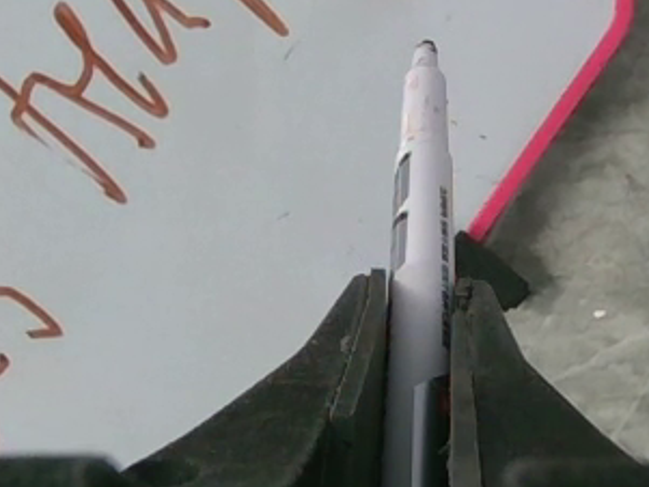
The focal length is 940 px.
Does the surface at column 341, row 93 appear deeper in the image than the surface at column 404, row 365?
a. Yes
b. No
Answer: a. Yes
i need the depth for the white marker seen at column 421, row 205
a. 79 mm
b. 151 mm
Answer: b. 151 mm
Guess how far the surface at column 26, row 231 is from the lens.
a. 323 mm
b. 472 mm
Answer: a. 323 mm
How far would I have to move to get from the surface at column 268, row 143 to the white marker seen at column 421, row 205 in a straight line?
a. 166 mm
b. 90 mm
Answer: a. 166 mm
